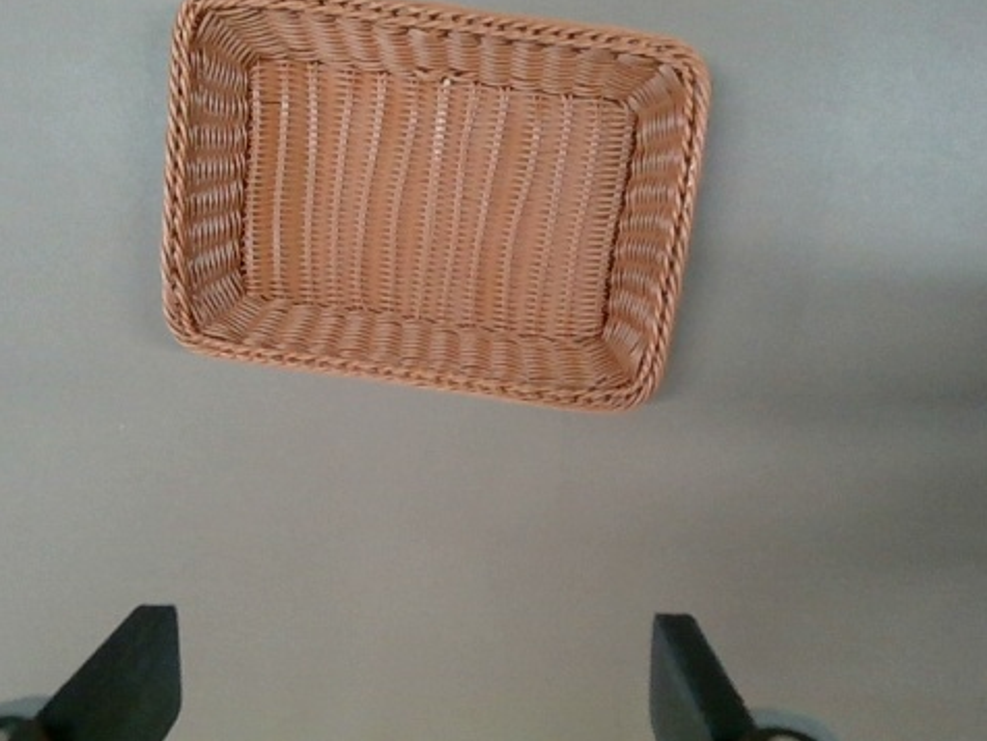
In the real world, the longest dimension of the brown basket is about 33.8cm.
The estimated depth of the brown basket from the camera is 56.8cm.
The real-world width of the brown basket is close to 24.0cm.
